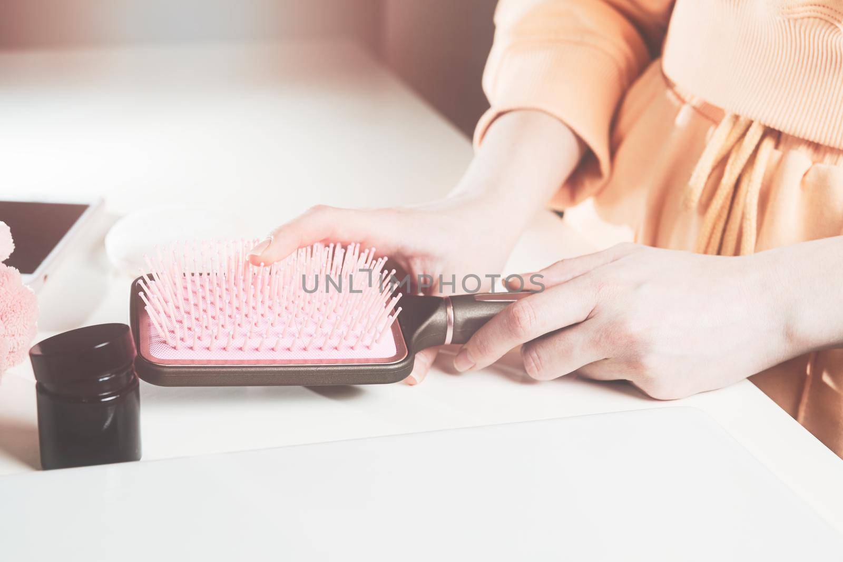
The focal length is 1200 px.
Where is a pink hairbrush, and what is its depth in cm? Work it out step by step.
Location: (288, 318)
Endpoints: (130, 311), (511, 301)
Size in the image = √((511 − 130)² + (311 − 301)²) = 381 px
Real size ≈ 17.3 cm
Distance = focal length × real size / size in the image = 1200 × 17.3 / 381 = 54.5 cm
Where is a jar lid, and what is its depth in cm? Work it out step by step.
Location: (82, 353)
Endpoints: (32, 366), (133, 341)
Size in the image = √((133 − 32)² + (366 − 341)²) = 104 px
Real size ≈ 4.0 cm
Distance = focal length × real size / size in the image = 1200 × 4.0 / 104 = 46.2 cm
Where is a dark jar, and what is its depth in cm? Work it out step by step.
Location: (87, 396)
Endpoints: (85, 465), (88, 325)
Size in the image = √((88 − 85)² + (465 − 325)²) = 140 px
Real size ≈ 5.5 cm
Distance = focal length × real size / size in the image = 1200 × 5.5 / 140 = 47.1 cm
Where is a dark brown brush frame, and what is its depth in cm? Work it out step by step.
Location: (297, 374)
Endpoints: (139, 374), (520, 293)
Size in the image = √((520 − 139)² + (374 − 293)²) = 390 px
Real size ≈ 17.3 cm
Distance = focal length × real size / size in the image = 1200 × 17.3 / 390 = 53.2 cm
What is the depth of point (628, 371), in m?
0.569
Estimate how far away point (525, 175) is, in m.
0.719
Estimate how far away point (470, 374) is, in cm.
58.7
